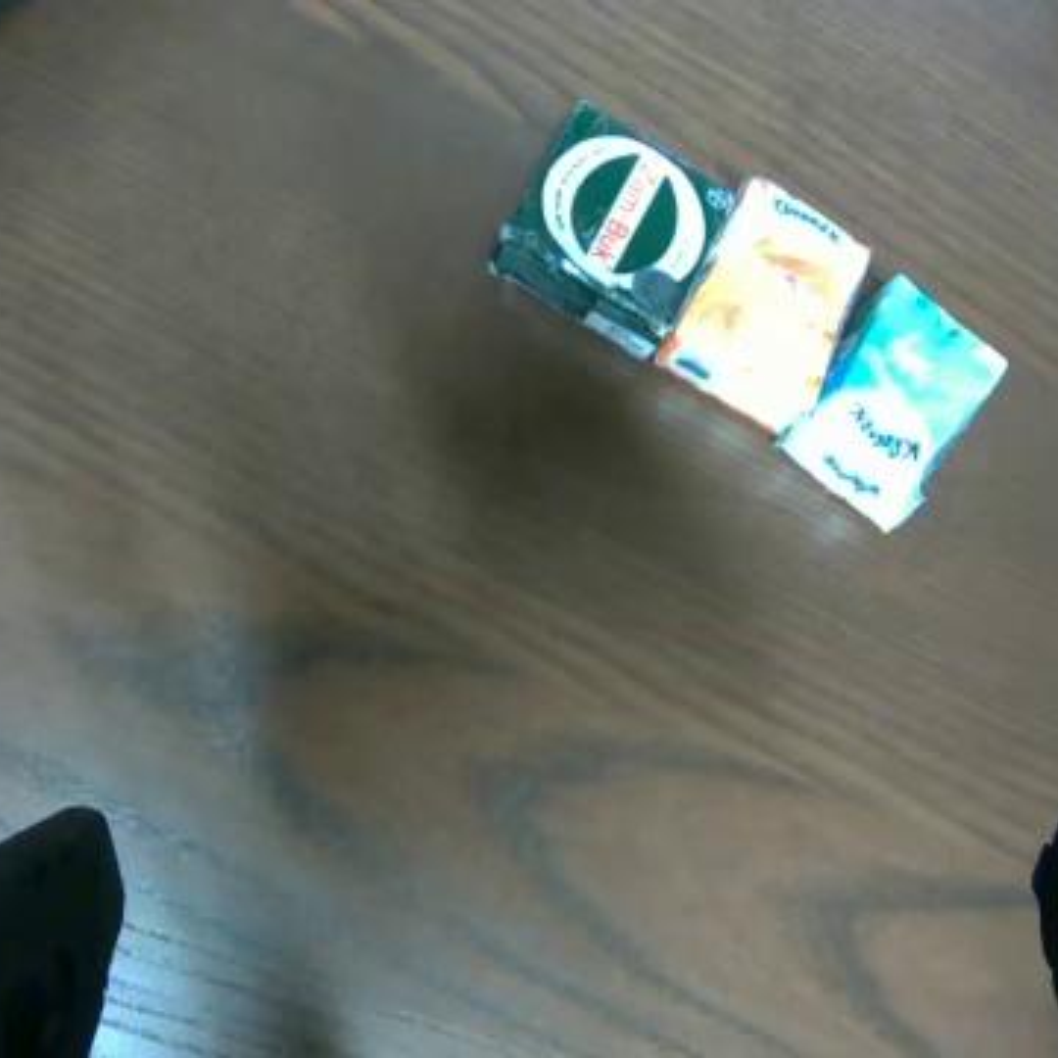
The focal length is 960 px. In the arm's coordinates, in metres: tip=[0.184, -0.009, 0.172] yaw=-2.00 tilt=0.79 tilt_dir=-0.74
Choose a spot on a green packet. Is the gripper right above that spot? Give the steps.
Green packet: at (612, 224)
Where the gripper would land: (369, 829)
Offset right in the image: about 0.061 m
Offset up in the image: about 0.186 m
Image right, in the arm's axes = (cos(yaw), sin(yaw)) = (cos(-2.00), sin(-2.00)) = (-0.416, -0.909)
Image up, in the arm's axes = (-sin(yaw), cos(yaw)) = (0.909, -0.416)
Move = offset right * image right + offset up * image up = 0.061 * (-0.416, -0.909) + 0.186 * (0.909, -0.416) = (0.144, -0.133) m
Goal = tip + move = (0.184, -0.009) + (0.144, -0.133) = (0.328, -0.142) m
Length of the move = sqrt(0.144^2 + (-0.133)^2) = 0.196 m
Lined up (within 0.02 m)? 0.196 >= 0.02, so no
